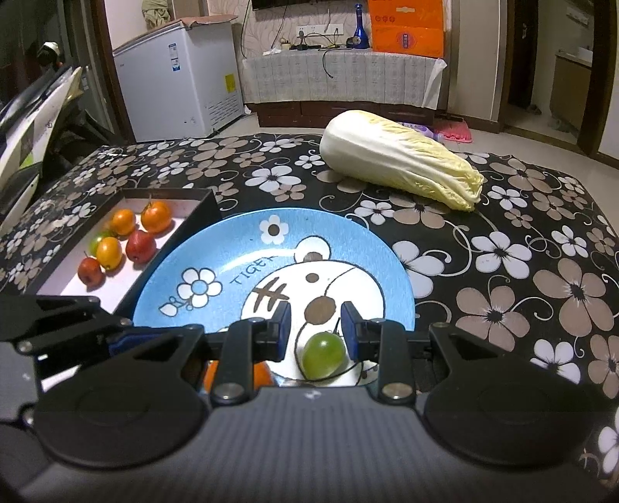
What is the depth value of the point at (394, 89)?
approximately 1.44 m
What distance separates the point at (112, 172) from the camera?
approximately 0.50 m
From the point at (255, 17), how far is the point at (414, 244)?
approximately 2.25 m
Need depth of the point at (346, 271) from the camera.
approximately 0.24 m
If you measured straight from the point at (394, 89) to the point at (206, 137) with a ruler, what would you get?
approximately 1.27 m
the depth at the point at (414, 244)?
approximately 0.27 m
